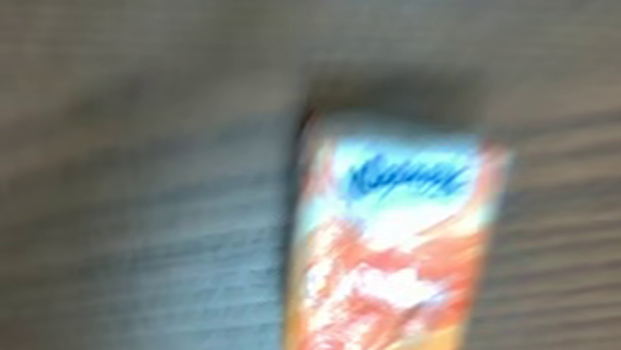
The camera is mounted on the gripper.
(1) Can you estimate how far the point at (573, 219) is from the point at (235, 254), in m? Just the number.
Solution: 0.108
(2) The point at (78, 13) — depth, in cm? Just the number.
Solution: 15.3
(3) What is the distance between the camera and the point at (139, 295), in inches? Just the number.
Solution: 7.2
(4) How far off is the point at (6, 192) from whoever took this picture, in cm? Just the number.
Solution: 16.9
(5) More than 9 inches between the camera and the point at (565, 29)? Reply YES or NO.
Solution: NO
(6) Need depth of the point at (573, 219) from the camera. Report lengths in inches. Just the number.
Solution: 7.2
